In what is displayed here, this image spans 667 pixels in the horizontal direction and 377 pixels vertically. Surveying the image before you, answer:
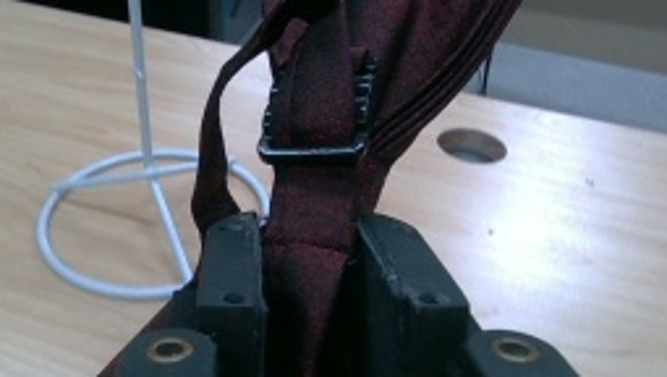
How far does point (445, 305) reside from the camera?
0.074 m

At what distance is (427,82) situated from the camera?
110mm

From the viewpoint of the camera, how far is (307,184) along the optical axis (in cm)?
9.9

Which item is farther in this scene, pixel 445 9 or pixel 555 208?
pixel 555 208

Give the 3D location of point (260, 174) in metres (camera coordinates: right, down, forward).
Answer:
(-0.049, -0.009, 0.377)

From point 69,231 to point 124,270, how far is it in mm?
49

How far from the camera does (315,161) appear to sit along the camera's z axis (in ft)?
0.324

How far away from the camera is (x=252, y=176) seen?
0.364 metres

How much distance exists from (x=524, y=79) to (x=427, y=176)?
157.1 cm

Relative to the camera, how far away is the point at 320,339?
87 millimetres

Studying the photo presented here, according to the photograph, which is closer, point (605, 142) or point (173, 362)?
point (173, 362)

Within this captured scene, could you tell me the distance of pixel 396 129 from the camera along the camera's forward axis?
0.109 metres

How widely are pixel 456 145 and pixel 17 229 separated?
30.5 cm

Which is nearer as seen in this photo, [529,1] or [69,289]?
[69,289]

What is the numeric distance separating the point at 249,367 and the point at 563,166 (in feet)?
1.289

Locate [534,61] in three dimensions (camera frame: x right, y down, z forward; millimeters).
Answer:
(593, -375, 1821)

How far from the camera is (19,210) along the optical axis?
0.321 metres
